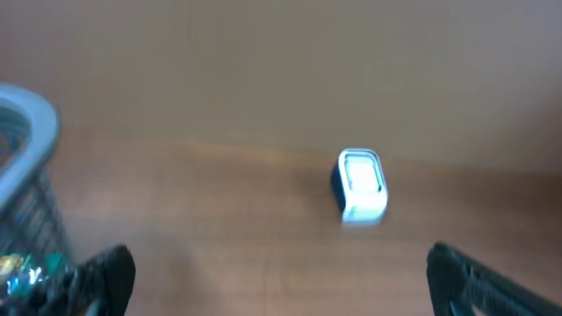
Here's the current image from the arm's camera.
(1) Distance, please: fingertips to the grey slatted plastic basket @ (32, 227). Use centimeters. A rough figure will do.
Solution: 27 centimeters
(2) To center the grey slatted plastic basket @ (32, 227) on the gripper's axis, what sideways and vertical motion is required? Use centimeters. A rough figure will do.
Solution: left 22 centimeters, then down 9 centimeters
